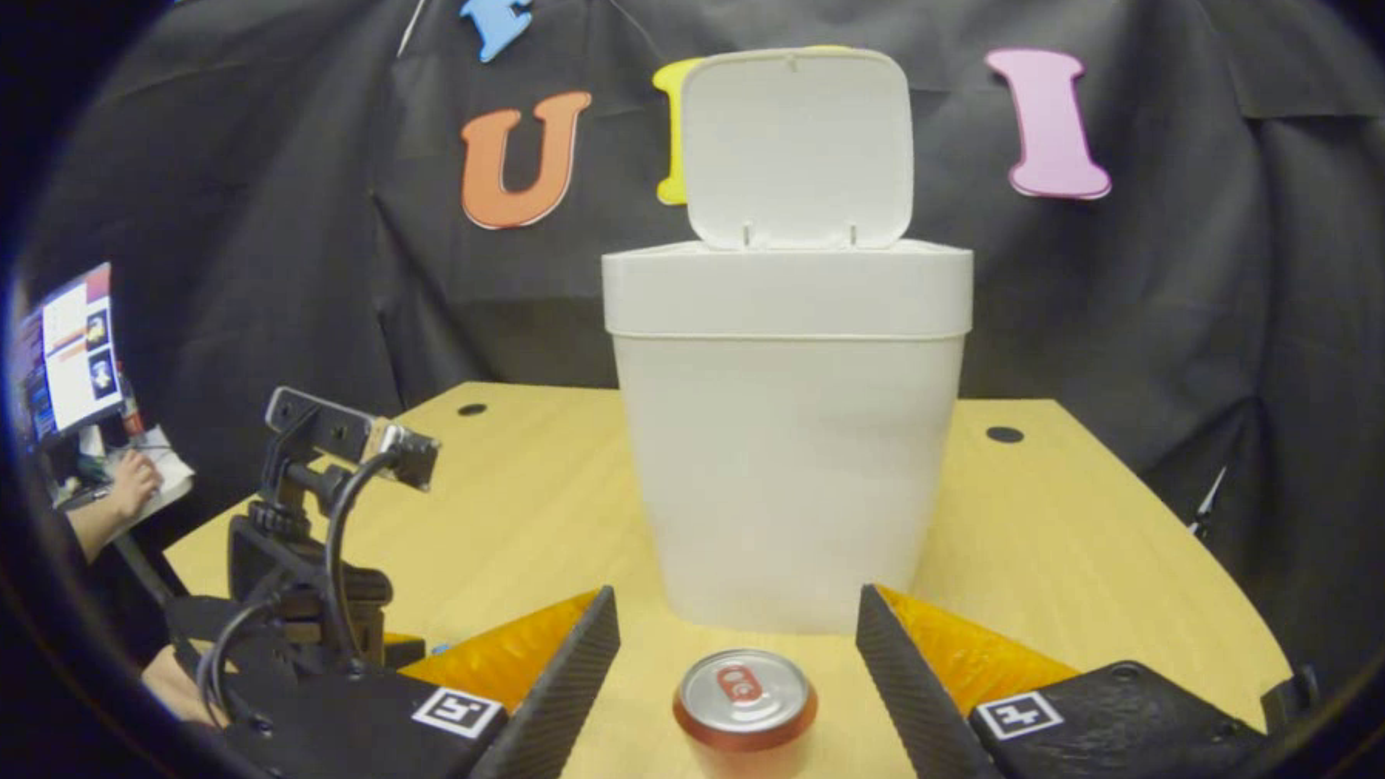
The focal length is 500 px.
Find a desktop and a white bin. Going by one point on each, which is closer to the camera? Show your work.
Desktop: at (1083, 551), depth: about 35.9 cm
White bin: at (788, 443), depth: about 25.7 cm
Depths: 25.7 < 35.9
Closer: white bin
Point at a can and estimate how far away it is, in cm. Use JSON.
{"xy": [744, 716], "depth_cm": 15.5}
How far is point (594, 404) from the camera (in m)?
0.780
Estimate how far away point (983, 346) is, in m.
0.710
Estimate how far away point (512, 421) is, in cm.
72.1
